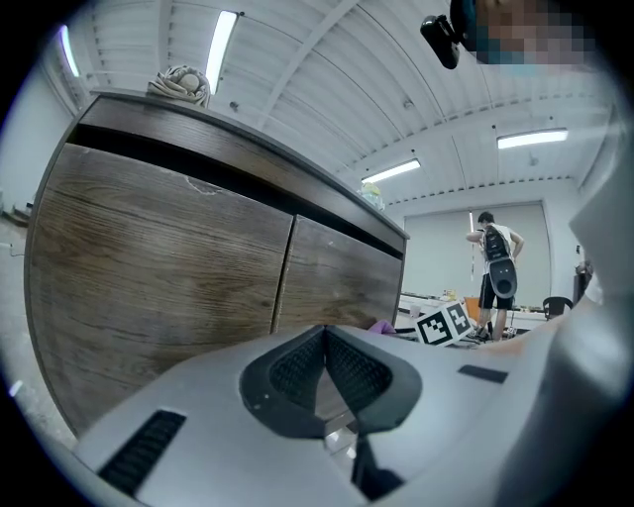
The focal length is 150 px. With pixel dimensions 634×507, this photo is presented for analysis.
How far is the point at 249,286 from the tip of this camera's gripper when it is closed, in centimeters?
11.7

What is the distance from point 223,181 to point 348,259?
0.781ft

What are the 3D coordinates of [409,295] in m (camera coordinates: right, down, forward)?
(2.202, 1.038, 3.272)

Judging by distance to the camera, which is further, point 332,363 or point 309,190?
point 309,190

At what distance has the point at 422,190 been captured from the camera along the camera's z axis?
2987mm

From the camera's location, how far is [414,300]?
304.5 cm

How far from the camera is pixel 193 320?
0.439 feet

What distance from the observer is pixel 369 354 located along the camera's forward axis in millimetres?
67

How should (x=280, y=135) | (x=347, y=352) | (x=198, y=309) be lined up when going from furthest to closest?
(x=280, y=135) → (x=198, y=309) → (x=347, y=352)

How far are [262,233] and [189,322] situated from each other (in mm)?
140

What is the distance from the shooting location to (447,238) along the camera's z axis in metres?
2.843

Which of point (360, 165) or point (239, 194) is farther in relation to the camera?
point (360, 165)

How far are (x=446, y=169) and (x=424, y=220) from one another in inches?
56.35

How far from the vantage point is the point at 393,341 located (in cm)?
7.7

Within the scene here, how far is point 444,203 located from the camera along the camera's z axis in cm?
281.5

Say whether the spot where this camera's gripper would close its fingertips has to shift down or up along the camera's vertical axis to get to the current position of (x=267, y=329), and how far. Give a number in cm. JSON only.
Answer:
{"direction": "down", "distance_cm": 5.3}

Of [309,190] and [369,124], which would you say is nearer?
[309,190]

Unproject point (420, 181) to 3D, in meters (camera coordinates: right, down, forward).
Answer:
(2.198, -1.556, 2.721)

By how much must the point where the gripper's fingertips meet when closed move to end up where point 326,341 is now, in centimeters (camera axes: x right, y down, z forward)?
(-0.3, 1.0, -1.1)

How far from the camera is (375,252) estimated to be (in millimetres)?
340

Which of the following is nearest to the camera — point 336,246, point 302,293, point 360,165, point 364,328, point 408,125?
point 302,293

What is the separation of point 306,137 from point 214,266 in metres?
2.978

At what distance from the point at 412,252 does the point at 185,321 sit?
13.617ft

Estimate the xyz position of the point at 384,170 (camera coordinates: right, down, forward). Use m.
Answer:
(1.154, -1.453, 2.330)

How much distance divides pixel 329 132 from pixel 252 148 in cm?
270.9

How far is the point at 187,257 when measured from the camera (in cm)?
13.3

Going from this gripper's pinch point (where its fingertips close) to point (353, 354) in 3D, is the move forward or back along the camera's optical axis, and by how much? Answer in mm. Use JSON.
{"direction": "back", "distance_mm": 35}
